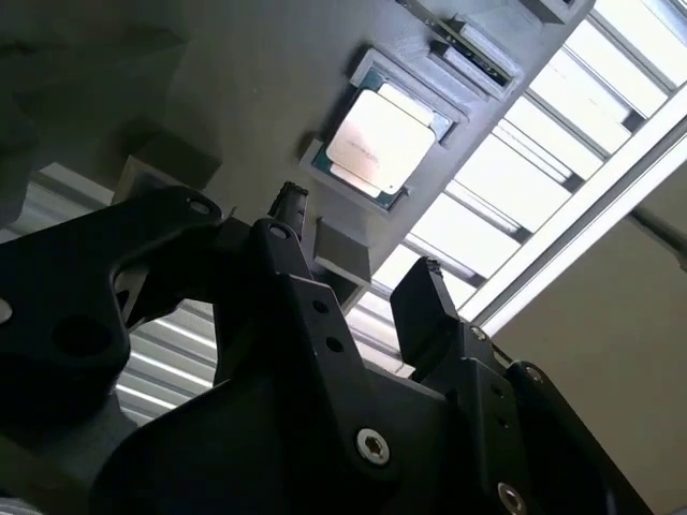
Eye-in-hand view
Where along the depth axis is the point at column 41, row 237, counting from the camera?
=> Roughly 7.3 cm.
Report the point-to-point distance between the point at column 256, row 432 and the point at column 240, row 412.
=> Roughly 0.4 cm.
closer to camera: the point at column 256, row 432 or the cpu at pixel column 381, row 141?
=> The point at column 256, row 432.
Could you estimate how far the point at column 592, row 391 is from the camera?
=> Roughly 152.1 cm.
